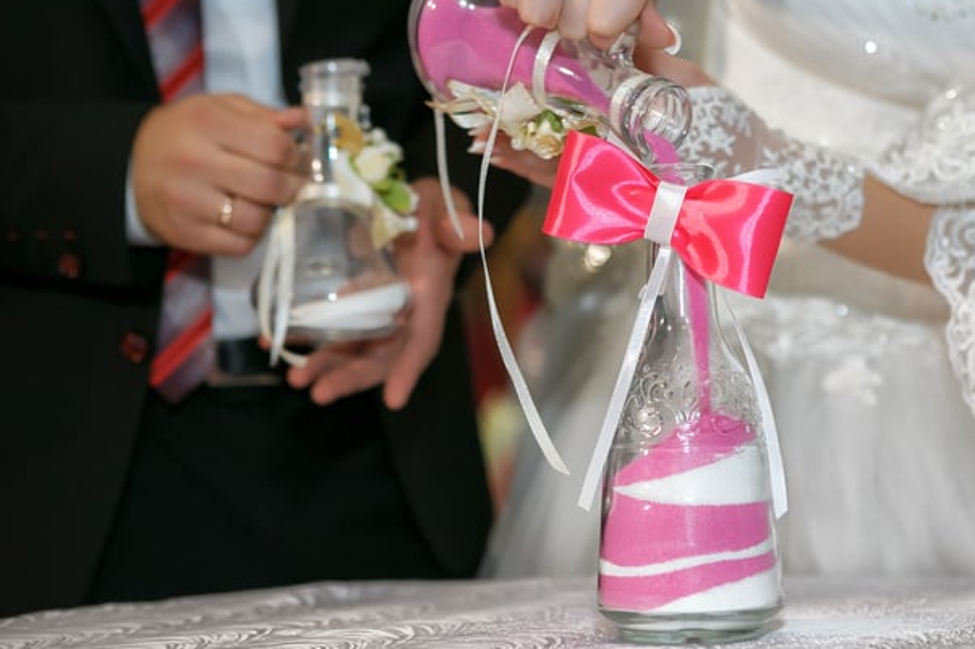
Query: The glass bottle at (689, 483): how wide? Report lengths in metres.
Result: 0.071
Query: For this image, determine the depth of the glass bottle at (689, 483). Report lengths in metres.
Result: 0.909
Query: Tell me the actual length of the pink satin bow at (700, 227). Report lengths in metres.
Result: 0.102
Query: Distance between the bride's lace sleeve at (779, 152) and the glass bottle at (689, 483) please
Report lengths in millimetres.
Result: 339
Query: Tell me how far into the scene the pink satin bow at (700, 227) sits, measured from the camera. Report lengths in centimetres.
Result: 92.5
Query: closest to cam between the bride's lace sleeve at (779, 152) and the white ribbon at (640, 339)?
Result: white ribbon
